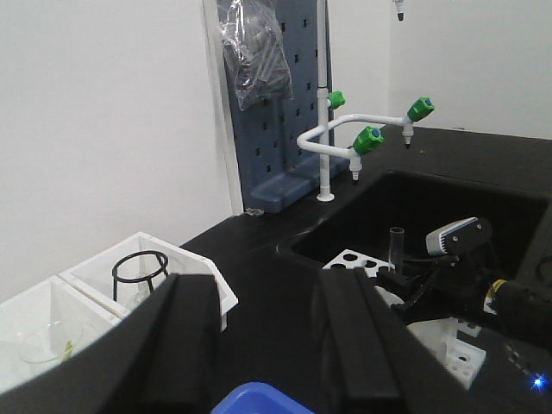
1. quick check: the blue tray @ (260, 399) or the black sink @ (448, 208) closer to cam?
blue tray
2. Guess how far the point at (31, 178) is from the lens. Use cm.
67.0
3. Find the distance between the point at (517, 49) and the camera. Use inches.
51.1
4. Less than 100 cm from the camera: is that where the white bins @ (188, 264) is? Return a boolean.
True
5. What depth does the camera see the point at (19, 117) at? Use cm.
64.0
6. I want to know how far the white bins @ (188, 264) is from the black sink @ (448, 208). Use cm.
72.7
